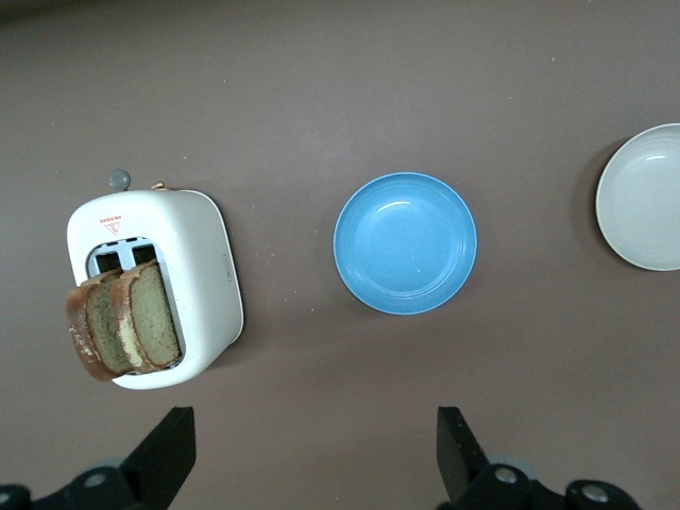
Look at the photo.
From the camera's point of view, how much farther is pixel (276, 80) than pixel (104, 318)? Answer in a sentence.
=> How much farther pixel (276, 80) is than pixel (104, 318) from the camera: 15.8 cm.
Report the depth value at pixel (162, 130). Answer in a sentence.
=> The distance between the lens and pixel (162, 130) is 58.2 cm.
Range to pixel (267, 478)? Answer in a sentence.
=> Pixel (267, 478) has a depth from the camera of 65.3 cm.
Along the viewing direction, how far away is pixel (641, 115)? Answer in a sentence.
=> The estimated depth of pixel (641, 115) from the camera is 56.4 cm.
